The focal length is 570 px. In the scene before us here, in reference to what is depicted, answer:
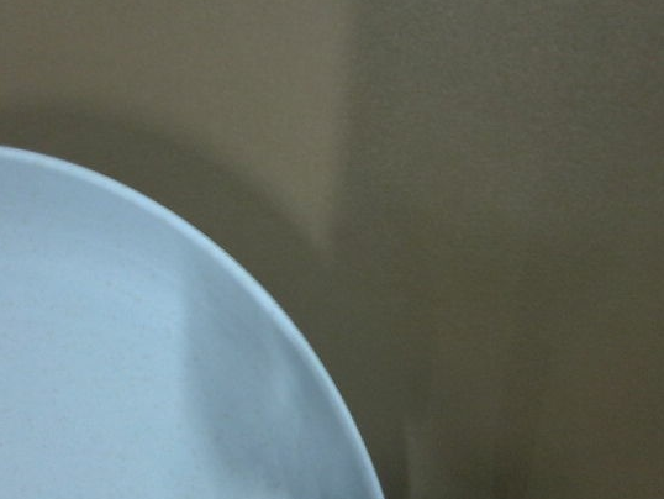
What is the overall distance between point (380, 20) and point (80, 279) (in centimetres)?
10.8

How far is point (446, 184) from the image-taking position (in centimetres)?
15.1

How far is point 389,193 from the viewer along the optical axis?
154 millimetres

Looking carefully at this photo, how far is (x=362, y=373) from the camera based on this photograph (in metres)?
0.158

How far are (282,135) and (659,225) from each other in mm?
102

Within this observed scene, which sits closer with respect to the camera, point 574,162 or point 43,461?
point 574,162

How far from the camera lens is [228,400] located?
6.15 inches

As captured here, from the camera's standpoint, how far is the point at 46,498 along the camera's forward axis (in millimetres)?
170

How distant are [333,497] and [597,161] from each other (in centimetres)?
10.8

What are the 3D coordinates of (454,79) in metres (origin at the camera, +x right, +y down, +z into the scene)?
(0.033, -0.045, 0.149)

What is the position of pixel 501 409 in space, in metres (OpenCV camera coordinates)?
(0.045, 0.043, 0.153)

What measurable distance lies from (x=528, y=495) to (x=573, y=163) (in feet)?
0.292

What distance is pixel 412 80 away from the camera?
0.151m

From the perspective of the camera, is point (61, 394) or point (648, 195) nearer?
point (648, 195)

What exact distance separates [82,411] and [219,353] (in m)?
0.046

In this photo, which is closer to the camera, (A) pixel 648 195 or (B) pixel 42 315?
(A) pixel 648 195

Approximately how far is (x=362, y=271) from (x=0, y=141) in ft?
0.372

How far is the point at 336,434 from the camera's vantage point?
0.135 metres

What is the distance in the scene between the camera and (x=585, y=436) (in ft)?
0.492

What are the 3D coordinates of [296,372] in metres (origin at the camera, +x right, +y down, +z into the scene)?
(-0.008, 0.030, 0.140)

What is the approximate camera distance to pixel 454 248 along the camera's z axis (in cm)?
15.2
